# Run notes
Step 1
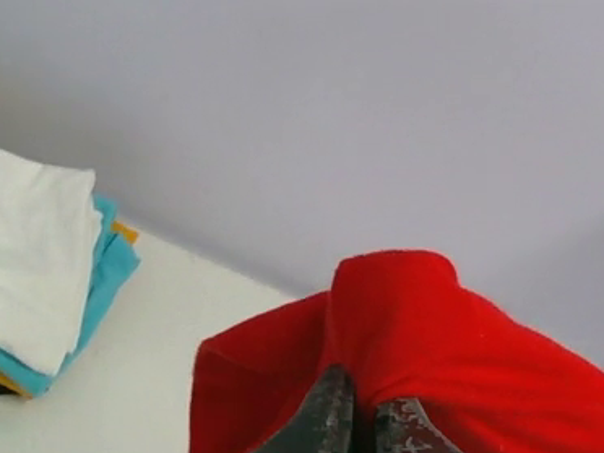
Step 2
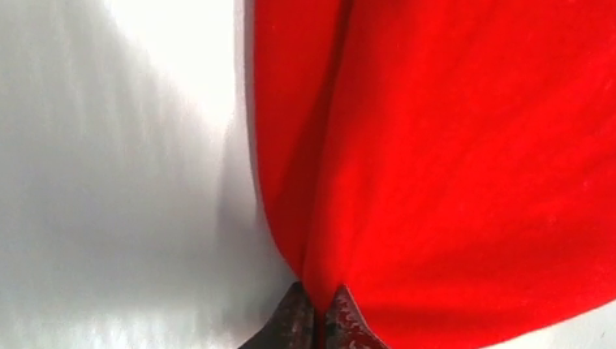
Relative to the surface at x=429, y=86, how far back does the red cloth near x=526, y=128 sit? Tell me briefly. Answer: 2.3cm more distance.
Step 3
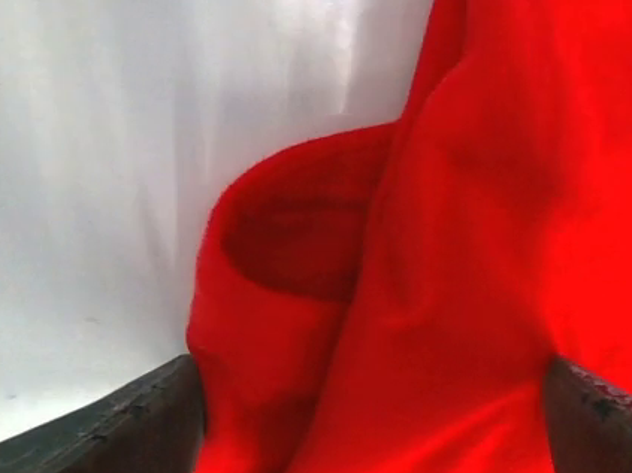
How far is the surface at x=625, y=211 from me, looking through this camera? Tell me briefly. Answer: Estimated at 13.6cm.
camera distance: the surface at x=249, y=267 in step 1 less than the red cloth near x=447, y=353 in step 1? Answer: Nope.
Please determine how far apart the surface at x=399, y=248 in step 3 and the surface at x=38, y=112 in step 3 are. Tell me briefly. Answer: Straight line: 7.3cm.
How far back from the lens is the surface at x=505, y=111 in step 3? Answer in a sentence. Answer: The surface at x=505, y=111 in step 3 sits about 12.1cm away.
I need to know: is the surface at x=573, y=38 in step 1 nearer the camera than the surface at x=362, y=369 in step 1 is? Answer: Nope.
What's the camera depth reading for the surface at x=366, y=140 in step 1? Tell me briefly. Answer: Looks like 80.5cm.
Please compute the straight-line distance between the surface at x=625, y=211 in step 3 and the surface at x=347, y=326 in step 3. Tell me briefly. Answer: 6.6cm
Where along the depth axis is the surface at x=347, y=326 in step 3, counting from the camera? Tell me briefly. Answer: 13.3cm from the camera.
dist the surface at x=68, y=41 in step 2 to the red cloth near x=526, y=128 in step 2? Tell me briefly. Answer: Straight line: 12.2cm.
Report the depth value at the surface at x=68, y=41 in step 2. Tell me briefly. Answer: Maybe 9.6cm.
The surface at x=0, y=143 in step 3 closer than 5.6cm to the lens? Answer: Nope.
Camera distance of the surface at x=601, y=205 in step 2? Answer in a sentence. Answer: Its depth is about 19.9cm.
